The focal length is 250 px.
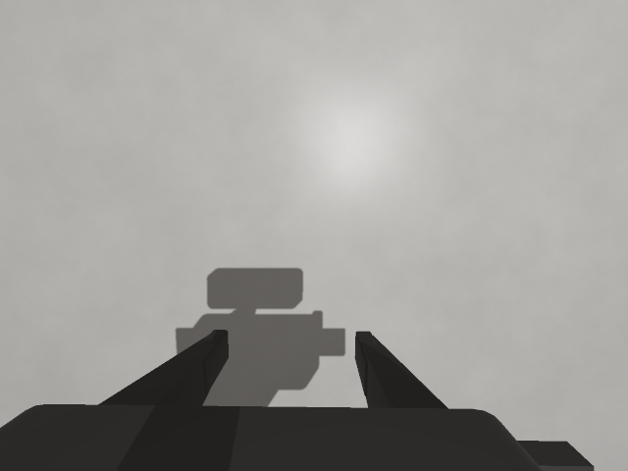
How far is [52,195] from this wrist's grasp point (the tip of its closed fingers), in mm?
210

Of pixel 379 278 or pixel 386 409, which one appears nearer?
pixel 386 409

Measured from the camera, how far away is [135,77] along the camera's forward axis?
17.3cm

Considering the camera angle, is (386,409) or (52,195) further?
(52,195)

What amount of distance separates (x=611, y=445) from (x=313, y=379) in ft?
0.863

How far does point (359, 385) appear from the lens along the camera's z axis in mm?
199

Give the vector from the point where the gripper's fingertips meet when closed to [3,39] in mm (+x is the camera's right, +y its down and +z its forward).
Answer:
(-204, -181, 64)

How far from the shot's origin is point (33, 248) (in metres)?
0.183

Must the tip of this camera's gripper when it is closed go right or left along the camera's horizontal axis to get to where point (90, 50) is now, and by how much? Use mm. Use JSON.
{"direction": "left", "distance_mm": 146}

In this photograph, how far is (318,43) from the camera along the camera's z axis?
0.569ft

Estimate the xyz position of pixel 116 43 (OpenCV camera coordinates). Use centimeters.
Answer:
(-13.7, -13.3, 17.0)

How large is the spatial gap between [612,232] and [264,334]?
0.284m

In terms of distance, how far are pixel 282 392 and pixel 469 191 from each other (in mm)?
216

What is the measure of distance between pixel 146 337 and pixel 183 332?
0.096 feet

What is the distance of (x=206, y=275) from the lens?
0.616ft

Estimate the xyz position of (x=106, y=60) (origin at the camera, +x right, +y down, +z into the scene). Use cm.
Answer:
(-14.5, -12.2, 17.1)

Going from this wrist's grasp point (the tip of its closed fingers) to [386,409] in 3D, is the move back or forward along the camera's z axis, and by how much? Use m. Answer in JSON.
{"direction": "back", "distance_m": 0.062}

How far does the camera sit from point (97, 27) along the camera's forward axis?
169 mm

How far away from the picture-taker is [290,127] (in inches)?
7.03

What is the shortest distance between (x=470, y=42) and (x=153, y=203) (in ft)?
0.844

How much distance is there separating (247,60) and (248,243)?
0.429 ft

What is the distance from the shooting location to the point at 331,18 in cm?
17.2

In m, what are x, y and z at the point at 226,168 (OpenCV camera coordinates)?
(-0.064, -0.049, 0.180)

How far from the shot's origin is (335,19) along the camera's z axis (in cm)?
17.2

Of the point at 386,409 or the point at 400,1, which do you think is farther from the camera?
the point at 400,1
